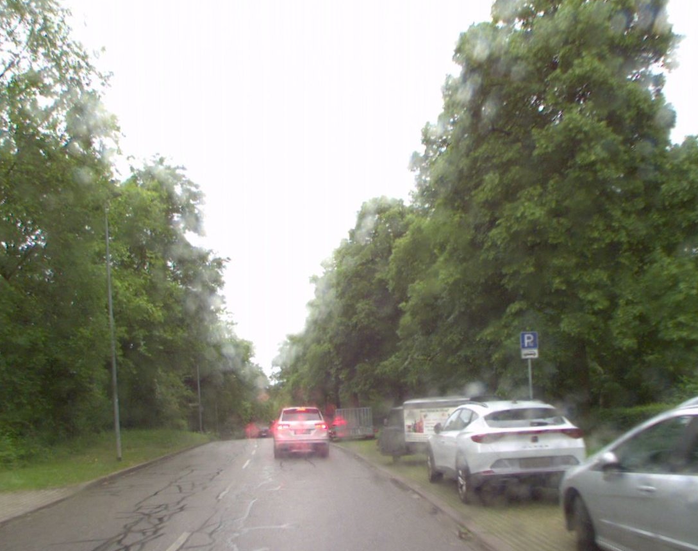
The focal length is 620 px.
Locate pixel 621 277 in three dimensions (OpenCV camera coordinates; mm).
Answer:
(7116, 151, 17153)

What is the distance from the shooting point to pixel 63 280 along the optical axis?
67.8 feet

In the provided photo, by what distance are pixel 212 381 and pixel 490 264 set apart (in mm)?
54376

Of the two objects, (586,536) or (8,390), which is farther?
(8,390)

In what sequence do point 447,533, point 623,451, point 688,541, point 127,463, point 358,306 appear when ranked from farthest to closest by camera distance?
point 358,306 > point 127,463 > point 447,533 > point 623,451 > point 688,541

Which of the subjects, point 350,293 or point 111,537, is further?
point 350,293

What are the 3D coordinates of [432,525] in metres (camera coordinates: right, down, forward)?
(1.06, 3.12, 7.53)

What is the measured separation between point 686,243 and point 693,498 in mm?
15002

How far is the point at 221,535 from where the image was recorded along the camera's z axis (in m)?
6.98

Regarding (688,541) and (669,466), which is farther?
(669,466)

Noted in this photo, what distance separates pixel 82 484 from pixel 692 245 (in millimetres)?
16516

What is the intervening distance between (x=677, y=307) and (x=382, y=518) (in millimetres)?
10904

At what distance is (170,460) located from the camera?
2116 cm

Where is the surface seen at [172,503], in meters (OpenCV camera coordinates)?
(-3.05, 3.82, 9.99)

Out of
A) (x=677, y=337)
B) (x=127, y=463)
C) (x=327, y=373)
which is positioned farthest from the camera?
(x=327, y=373)

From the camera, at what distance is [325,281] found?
165 feet

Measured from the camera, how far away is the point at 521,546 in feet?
20.3

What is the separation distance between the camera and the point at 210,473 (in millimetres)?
14798

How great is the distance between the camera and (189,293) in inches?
1204

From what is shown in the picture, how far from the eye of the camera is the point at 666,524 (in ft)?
14.2

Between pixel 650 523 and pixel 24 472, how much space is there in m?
15.1

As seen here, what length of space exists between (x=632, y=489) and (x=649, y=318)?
12.7 meters

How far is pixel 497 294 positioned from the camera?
21.5 m
